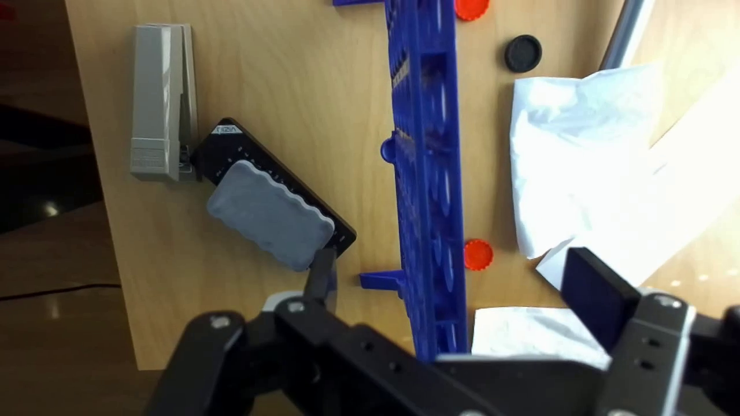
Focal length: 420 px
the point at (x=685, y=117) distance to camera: 38.4cm
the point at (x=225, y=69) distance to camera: 37.8cm
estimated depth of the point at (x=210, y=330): 10.3cm
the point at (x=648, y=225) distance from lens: 40.7cm
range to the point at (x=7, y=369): 130.4cm
